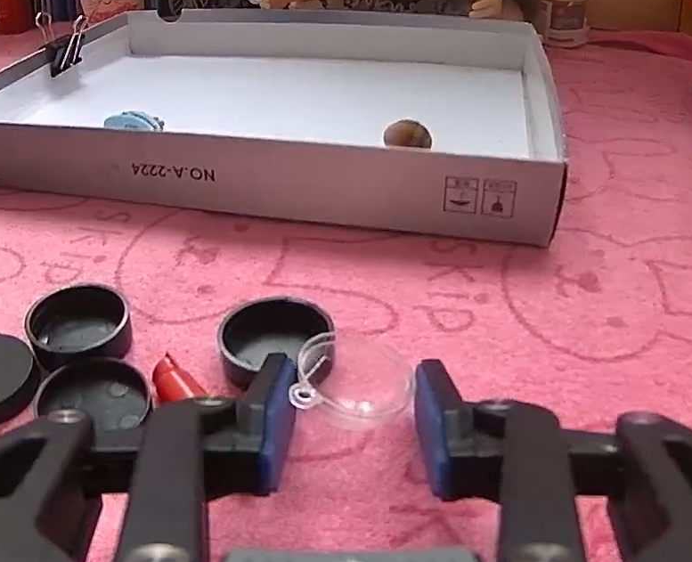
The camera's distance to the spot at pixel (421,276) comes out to nine inches.
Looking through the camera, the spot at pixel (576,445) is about four inches away.
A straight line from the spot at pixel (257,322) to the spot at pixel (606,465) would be five inches long.
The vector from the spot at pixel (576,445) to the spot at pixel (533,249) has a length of six inches.
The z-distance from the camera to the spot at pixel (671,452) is three inches.
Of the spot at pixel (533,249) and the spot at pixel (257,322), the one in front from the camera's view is the spot at pixel (257,322).
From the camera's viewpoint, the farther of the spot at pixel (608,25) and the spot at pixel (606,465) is the spot at pixel (608,25).
